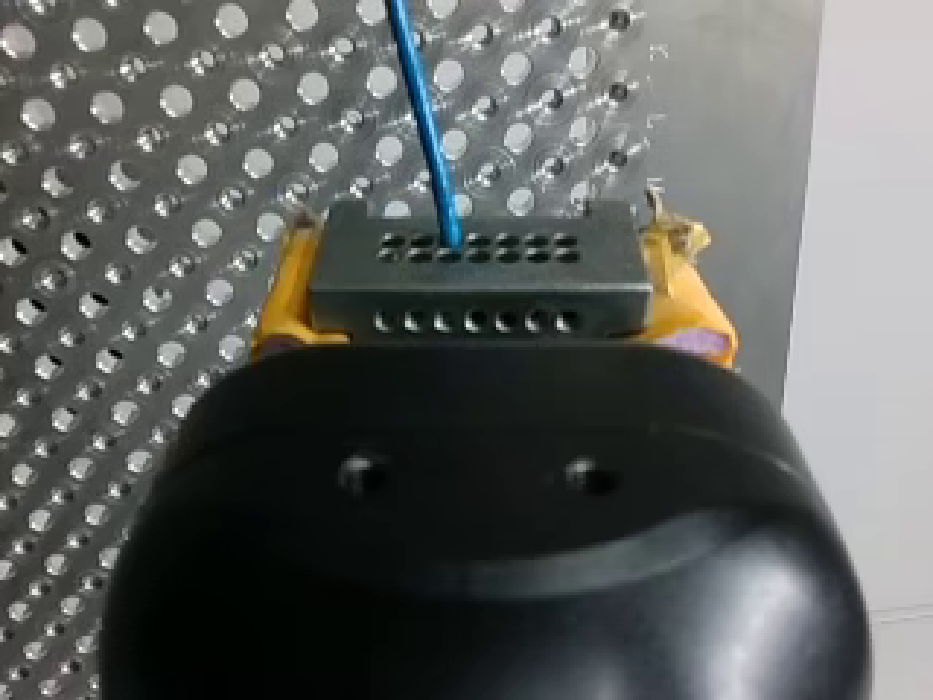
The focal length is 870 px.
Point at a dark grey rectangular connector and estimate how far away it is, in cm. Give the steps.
Location: (546, 278)
Edges: (316, 271), (645, 271)
Size in pixels = 645 - 316 = 329 px
Physical size: about 4.7 cm
Depth = focal length * physical size / size in pixels = 870 * 4.7 / 329 = 12.4 cm
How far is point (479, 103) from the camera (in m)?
0.269
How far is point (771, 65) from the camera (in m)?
0.269
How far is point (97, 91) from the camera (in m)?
0.256
